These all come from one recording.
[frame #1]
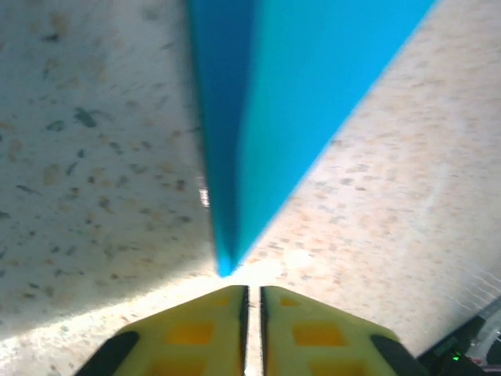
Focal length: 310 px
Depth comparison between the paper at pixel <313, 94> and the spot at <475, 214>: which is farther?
the spot at <475, 214>
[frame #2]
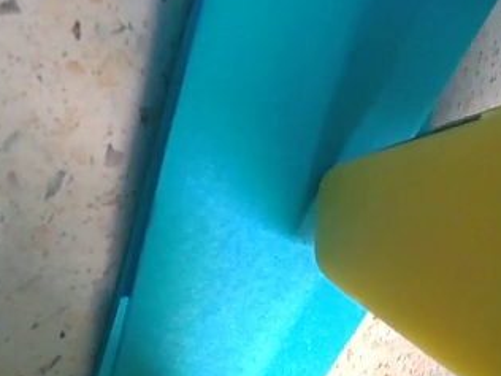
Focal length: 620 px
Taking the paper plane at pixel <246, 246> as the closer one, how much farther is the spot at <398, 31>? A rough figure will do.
about 2 centimetres
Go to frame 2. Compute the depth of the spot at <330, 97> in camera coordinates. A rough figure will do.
about 10 centimetres
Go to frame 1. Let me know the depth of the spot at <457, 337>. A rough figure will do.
about 37 centimetres
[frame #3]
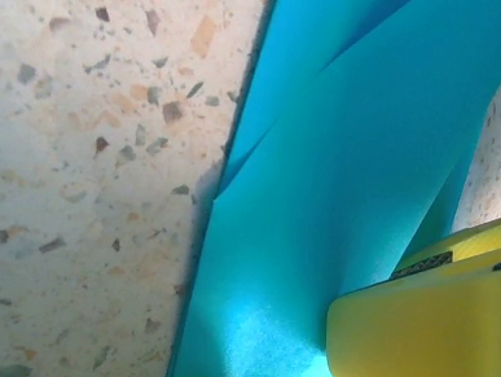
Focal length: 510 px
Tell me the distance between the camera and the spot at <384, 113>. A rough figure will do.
about 10 centimetres
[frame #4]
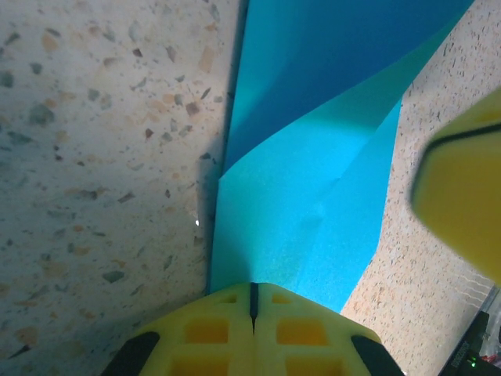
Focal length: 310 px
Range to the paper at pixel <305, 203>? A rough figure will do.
about 10 centimetres
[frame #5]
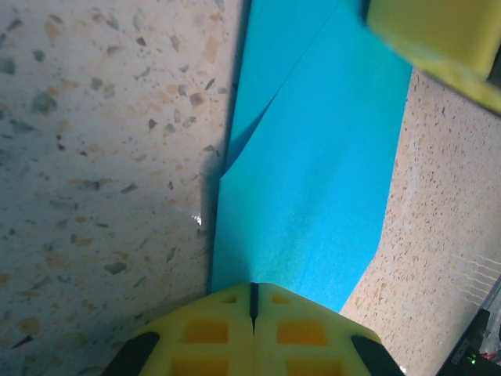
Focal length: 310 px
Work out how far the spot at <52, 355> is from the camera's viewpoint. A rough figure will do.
about 6 centimetres
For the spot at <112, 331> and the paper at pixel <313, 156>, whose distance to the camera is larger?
the paper at pixel <313, 156>
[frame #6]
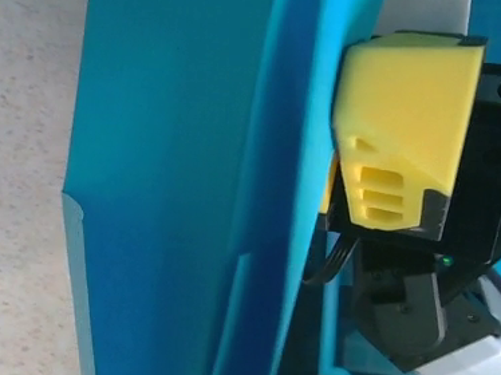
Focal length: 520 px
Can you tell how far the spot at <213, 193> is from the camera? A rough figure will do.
about 9 centimetres
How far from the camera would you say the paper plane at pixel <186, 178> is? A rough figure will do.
about 9 centimetres
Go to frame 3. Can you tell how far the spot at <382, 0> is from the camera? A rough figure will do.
about 10 centimetres
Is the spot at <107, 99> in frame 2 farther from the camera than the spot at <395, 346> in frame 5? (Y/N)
N
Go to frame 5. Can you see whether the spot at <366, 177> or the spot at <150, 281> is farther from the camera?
the spot at <366, 177>
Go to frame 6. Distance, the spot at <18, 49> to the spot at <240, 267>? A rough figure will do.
about 31 centimetres
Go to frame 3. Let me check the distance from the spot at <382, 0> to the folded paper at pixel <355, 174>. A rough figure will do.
about 3 centimetres
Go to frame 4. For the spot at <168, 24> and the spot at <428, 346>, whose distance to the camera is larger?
the spot at <428, 346>
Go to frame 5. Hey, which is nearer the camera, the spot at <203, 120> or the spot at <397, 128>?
the spot at <203, 120>
